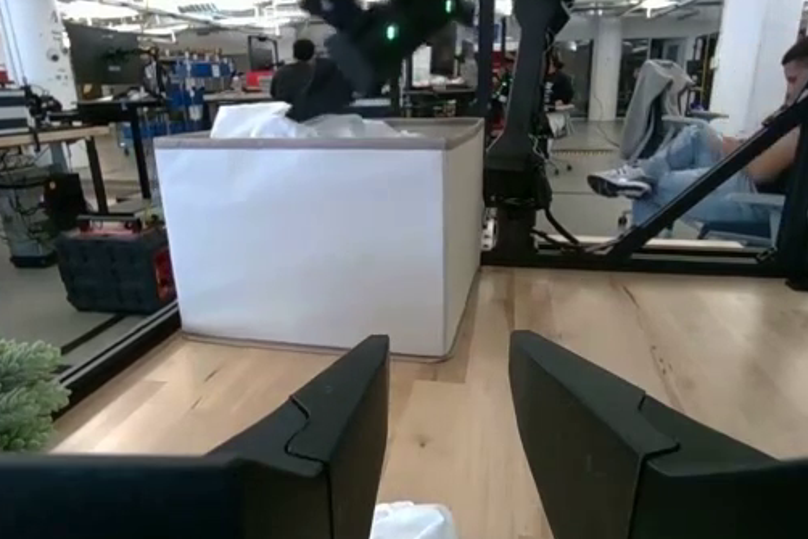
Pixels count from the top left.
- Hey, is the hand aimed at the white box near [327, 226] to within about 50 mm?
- no
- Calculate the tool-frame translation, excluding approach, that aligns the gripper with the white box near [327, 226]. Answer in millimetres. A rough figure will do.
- Left by 82 mm, down by 76 mm.
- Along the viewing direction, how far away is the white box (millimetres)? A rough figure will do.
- Around 480 mm.
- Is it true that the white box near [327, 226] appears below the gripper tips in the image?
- No.
